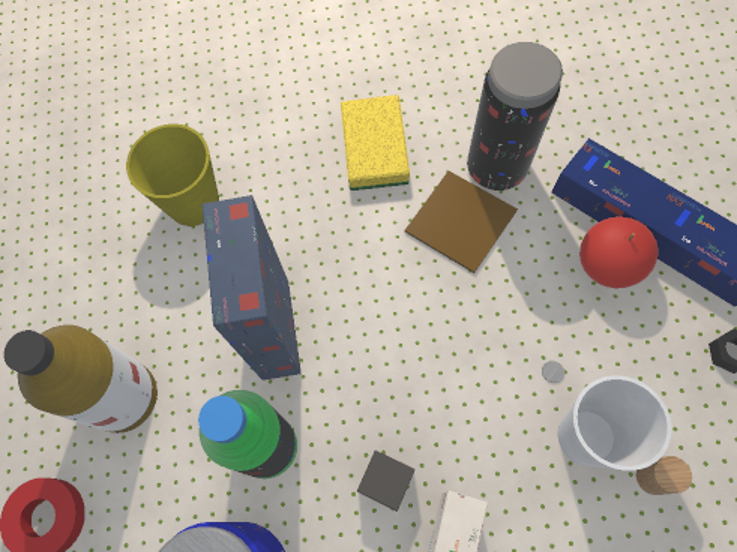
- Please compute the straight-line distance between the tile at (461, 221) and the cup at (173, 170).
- Approximately 29.7 cm.
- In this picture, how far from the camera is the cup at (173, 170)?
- I'd say 65.5 cm.
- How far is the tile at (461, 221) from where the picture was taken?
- Roughly 64.9 cm.
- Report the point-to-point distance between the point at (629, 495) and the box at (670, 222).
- Just about 24.3 cm.
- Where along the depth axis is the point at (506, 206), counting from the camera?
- 65.4 cm or so.
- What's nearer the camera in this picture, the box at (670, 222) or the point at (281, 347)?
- Pretty sure it's the point at (281, 347).
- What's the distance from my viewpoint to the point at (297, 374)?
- Somewhere near 60.2 cm.
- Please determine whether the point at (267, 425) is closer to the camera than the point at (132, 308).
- yes
